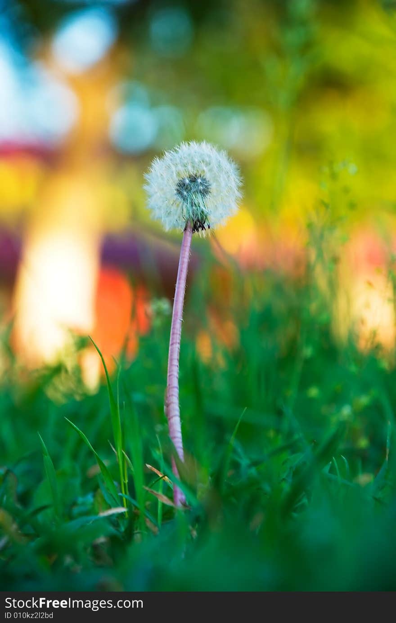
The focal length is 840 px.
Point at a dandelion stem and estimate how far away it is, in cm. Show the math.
Pixel: (175, 358)
Edge pixels: (175, 503), (187, 223)
Span in the image = sqrt((187 - 175)**2 + (503 - 223)**2) = 280 px
True span ~ 11.6 cm
Depth = focal length * true span / span in the image = 840 * 11.6 / 280 = 34.8 cm
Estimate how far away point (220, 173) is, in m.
0.371
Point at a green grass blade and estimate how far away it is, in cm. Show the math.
Pixel: (114, 423)
Edge pixels: (89, 336), (125, 504)
Span in the image = sqrt((125 - 89)**2 + (504 - 336)**2) = 172 px
True span ~ 7.7 cm
Depth = focal length * true span / span in the image = 840 * 7.7 / 172 = 37.6 cm
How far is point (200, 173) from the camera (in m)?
0.368
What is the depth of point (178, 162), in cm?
36.8
